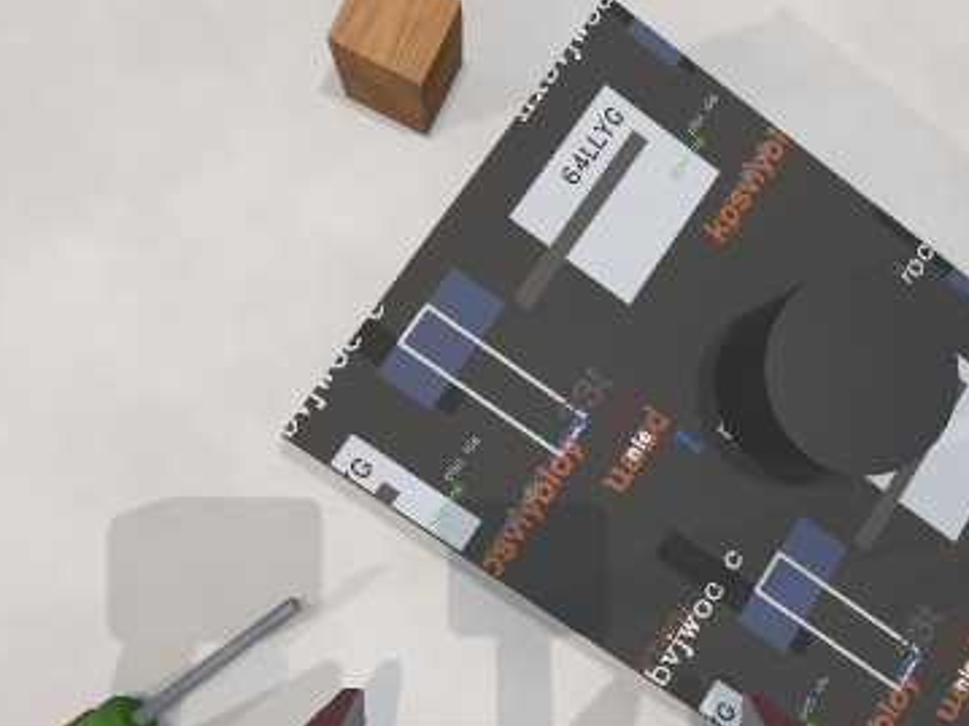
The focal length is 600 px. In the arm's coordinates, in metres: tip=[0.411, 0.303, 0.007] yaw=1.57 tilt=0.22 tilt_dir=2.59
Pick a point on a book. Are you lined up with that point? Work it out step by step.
Book: pixel (632, 465)
Going straight down, the gripper lands at: (529, 638)
Gap right in the picture ≈ 0.025 m
Gap up in the picture ≈ 0.058 m
Picture right, in the arm's axes = (cos(yaw), sin(yaw)) = (cos(1.57), sin(1.57)) = (0.001, 1.000)
Picture up, in the arm's axes = (-sin(yaw), cos(yaw)) = (-1.000, 0.001)
Move = gap right × picture right + gap up × picture up = 0.025 × (0.001, 1.000) + 0.058 × (-1.000, 0.001) = (-0.058, 0.025) m
Goal = tip + move = (0.411, 0.303) + (-0.058, 0.025) = (0.353, 0.328) m
Distance to move = √((-0.058)² + 0.025²) = 0.063 m
Lined up (within 0.02 m)? 0.063 ≥ 0.02, so no
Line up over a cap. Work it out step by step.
Cap: pixel (838, 376)
Going straight down, the gripper lands at: (529, 638)
Gap right in the picture ≈ 0.067 m
Gap up in the picture ≈ 0.080 m
Picture right, in the arm's axes = (cos(yaw), sin(yaw)) = (cos(1.57), sin(1.57)) = (0.001, 1.000)
Picture up, in the arm's axes = (-sin(yaw), cos(yaw)) = (-1.000, 0.001)
Move = gap right × picture right + gap up × picture up = 0.067 × (0.001, 1.000) + 0.080 × (-1.000, 0.001) = (-0.080, 0.067) m
Goal = tip + move = (0.411, 0.303) + (-0.080, 0.067) = (0.331, 0.370) m
Distance to move = √((-0.080)² + 0.067²) = 0.104 m
Lined up to begin with (within 0.02 m)? 0.104 ≥ 0.02, so no
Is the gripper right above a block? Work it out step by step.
Block: pixel (398, 44)
Going straight down, the gripper lands at: (529, 638)
Gap right in the picture ≈ -0.044 m
Gap up in the picture ≈ 0.177 m
Picture right, in the arm's axes = (cos(yaw), sin(yaw)) = (cos(1.57), sin(1.57)) = (0.001, 1.000)
Picture up, in the arm's axes = (-sin(yaw), cos(yaw)) = (-1.000, 0.001)
Move = gap right × picture right + gap up × picture up = -0.044 × (0.001, 1.000) + 0.177 × (-1.000, 0.001) = (-0.177, -0.044) m
Goal = tip + move = (0.411, 0.303) + (-0.177, -0.044) = (0.234, 0.259) m
Distance to move = √((-0.177)² + (-0.044)²) = 0.182 m
Lined up (within 0.02 m)? 0.182 ≥ 0.02, so no
